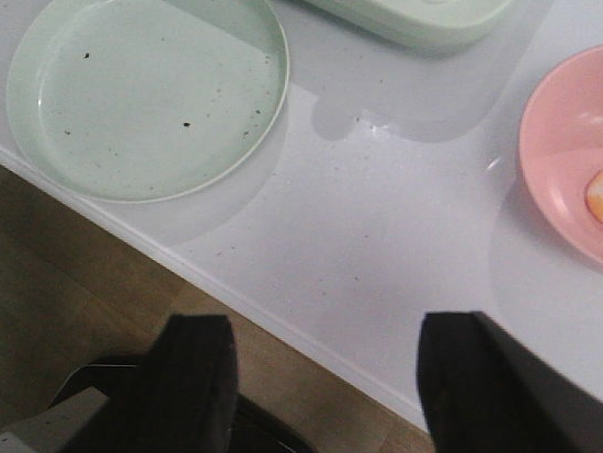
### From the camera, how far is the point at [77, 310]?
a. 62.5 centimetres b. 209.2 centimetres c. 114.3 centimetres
c.

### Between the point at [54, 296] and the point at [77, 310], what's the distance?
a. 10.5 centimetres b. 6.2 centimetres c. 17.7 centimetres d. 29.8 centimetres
b.

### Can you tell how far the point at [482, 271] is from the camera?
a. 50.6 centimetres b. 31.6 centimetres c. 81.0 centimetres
b.

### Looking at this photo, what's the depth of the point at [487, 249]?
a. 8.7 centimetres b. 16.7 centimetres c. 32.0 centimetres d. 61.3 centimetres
c.

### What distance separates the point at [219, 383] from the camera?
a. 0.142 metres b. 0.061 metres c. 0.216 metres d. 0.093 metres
d.

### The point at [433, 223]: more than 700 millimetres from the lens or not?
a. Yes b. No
b.

